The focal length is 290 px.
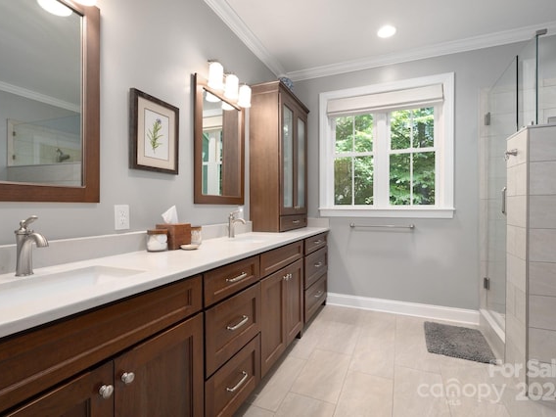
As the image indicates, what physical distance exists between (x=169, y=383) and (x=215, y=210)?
1358 millimetres

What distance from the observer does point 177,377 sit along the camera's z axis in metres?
1.02

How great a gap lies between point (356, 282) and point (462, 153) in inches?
63.3

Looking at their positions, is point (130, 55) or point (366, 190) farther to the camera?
point (366, 190)

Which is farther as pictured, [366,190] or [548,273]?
[366,190]

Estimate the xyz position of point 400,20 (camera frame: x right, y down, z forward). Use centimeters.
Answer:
(100, -154, 239)

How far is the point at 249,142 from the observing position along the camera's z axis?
2.68 metres

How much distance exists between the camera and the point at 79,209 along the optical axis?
4.16 feet

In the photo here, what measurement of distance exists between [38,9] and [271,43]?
1970 millimetres

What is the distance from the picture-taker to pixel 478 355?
2.07 m

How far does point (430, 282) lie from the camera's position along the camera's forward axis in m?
2.83

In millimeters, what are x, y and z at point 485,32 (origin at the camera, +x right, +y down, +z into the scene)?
(1821, -1546, 2574)

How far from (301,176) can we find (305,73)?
3.90 feet

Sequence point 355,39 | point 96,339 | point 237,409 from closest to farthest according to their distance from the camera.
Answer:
1. point 96,339
2. point 237,409
3. point 355,39

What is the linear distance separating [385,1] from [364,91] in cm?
94

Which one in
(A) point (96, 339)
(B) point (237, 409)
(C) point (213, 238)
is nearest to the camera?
(A) point (96, 339)

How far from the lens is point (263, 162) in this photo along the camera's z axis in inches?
103

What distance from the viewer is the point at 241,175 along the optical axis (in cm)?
253

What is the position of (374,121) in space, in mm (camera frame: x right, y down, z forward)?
(1018, -915, 3086)

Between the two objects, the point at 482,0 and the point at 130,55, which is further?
the point at 482,0

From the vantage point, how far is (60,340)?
675 millimetres

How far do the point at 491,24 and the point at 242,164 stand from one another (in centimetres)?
242

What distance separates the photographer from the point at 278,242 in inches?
72.8
